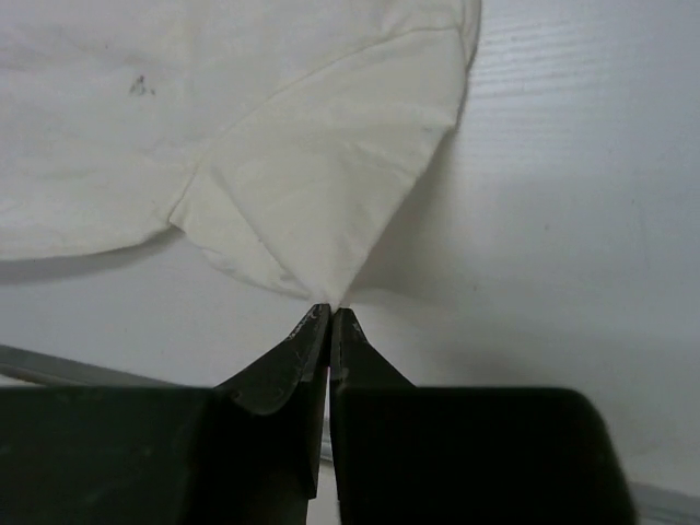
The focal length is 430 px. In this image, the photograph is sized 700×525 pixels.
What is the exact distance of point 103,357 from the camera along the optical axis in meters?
0.36

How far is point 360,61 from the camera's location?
0.23m

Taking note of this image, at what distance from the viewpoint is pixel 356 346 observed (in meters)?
0.11

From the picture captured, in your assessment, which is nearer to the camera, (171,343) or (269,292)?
(269,292)

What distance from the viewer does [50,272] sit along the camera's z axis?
36.4cm

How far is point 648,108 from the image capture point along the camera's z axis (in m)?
0.20

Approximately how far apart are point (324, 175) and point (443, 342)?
119 millimetres

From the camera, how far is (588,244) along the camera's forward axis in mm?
216

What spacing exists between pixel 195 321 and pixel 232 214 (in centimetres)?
9.9

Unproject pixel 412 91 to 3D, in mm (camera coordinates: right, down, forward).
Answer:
(32, -92, 220)

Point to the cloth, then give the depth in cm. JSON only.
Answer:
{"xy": [317, 186], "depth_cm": 24.0}

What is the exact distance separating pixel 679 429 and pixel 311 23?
0.949ft

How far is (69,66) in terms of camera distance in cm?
32.0

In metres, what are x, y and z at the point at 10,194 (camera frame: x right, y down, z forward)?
(-0.294, -0.065, 0.366)

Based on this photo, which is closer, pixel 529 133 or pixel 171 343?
pixel 529 133

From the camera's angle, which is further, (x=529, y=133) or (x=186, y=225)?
(x=186, y=225)

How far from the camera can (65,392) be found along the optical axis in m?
0.03

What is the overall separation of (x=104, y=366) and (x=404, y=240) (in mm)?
282
